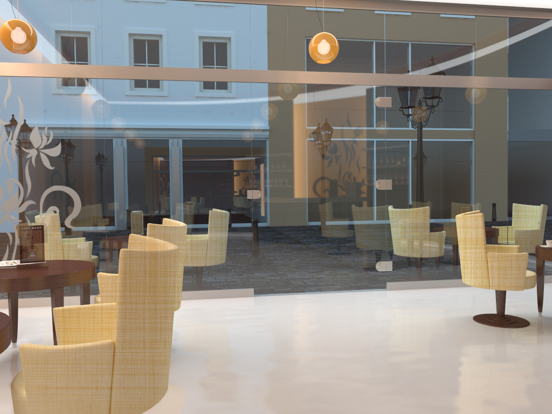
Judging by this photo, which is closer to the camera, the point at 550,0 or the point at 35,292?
the point at 35,292

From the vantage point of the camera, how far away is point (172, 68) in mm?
5382

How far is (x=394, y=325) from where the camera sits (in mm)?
4327

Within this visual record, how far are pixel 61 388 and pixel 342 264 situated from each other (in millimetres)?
4355

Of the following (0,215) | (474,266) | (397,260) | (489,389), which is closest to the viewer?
(489,389)

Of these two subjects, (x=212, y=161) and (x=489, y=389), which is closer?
(x=489, y=389)

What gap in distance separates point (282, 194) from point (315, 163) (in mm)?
544

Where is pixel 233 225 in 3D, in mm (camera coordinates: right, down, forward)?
(-497, 216, 5548)

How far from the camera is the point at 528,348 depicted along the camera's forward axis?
144 inches

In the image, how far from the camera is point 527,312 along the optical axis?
4725 millimetres

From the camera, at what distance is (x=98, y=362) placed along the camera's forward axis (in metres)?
1.74

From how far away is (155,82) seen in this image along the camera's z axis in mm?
5366

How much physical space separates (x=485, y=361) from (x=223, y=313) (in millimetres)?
2488

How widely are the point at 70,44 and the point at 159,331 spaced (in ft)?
14.3

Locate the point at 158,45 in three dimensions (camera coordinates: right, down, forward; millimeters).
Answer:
(-1315, -1810, 5361)

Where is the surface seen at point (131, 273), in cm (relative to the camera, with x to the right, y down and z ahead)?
(-53, 25, 176)

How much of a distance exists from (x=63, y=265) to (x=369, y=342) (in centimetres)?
248

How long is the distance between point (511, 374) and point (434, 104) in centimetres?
366

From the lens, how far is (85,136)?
5.26 metres

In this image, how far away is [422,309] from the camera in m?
4.93

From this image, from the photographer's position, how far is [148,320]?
185 cm

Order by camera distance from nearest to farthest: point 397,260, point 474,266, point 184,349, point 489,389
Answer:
point 489,389
point 184,349
point 474,266
point 397,260
